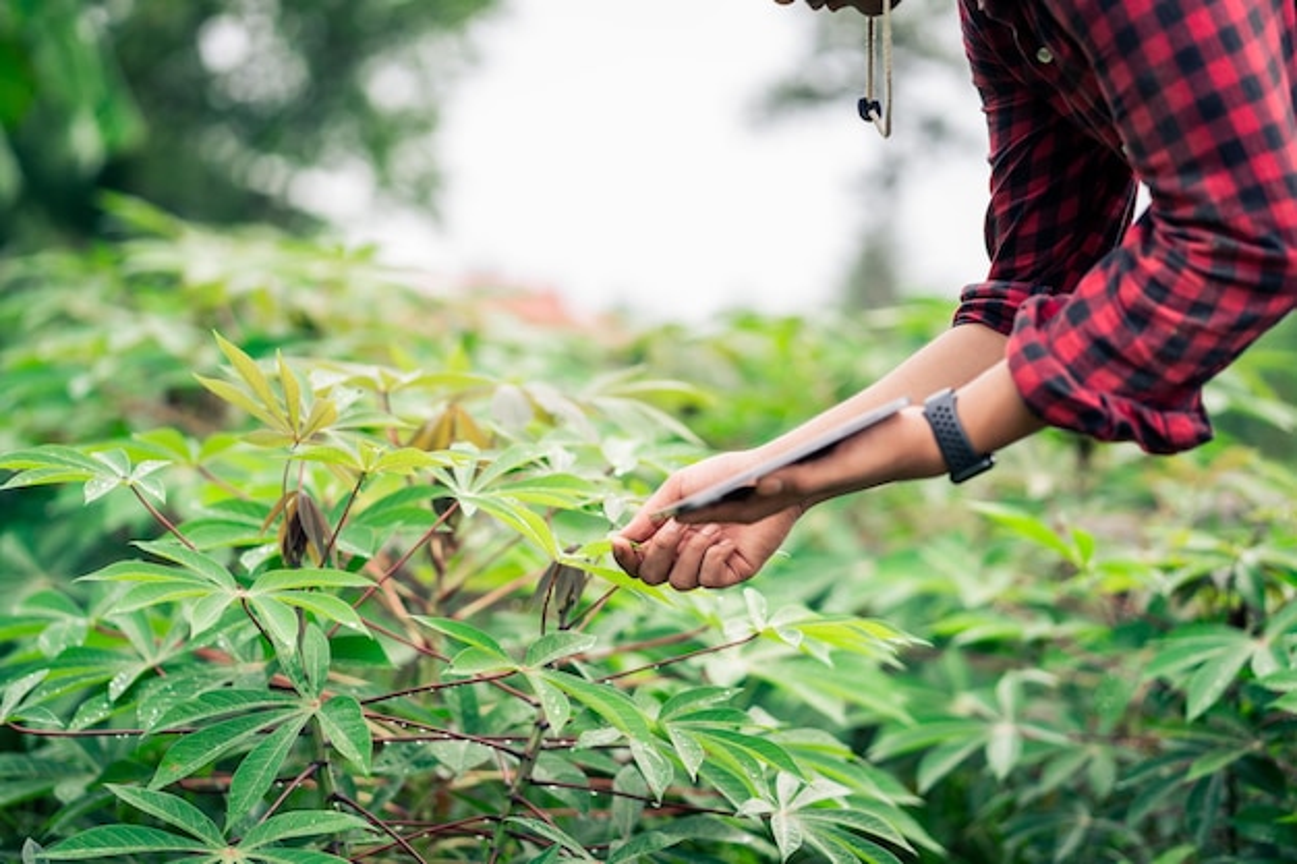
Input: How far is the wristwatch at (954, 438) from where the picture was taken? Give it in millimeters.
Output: About 1244 millimeters
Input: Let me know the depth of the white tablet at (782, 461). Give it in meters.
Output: About 1.259 meters
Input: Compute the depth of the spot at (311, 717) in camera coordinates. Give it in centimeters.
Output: About 147.0 centimeters
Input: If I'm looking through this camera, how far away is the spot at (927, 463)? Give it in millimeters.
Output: About 1253 millimeters
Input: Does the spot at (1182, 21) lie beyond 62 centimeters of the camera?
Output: Yes
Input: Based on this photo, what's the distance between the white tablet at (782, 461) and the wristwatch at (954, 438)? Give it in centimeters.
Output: About 11.2 centimeters
